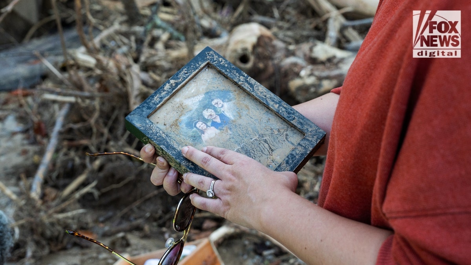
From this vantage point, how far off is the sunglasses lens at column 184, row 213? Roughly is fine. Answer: It's about 0.69 metres away.
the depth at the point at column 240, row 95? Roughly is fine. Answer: I'd estimate 0.72 metres.
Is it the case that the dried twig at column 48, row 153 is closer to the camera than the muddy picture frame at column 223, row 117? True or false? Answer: False
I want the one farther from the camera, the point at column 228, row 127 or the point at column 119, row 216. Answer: The point at column 119, row 216 is deeper.
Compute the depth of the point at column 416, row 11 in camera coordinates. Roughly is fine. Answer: 0.52 metres or so.
